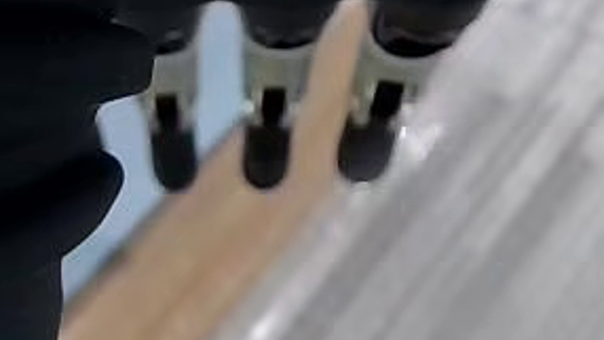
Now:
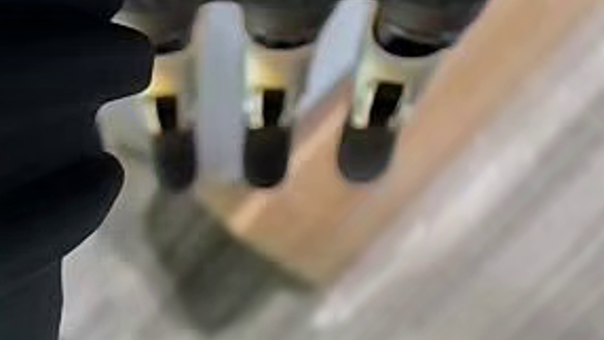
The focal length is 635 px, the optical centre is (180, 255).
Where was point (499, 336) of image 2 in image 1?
out of view
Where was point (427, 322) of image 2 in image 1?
out of view
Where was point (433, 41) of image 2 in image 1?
on the gripper
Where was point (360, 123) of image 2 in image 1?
on the gripper
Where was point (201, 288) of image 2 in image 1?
out of view
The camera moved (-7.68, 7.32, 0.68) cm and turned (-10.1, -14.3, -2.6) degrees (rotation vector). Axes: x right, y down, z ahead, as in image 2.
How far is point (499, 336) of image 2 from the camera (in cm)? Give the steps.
In image 1: out of view, so can't triangulate
Depth by eye ≈ 50.2 cm
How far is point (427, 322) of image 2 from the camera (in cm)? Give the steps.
In image 1: out of view, so can't triangulate
Depth by eye ≈ 52.6 cm
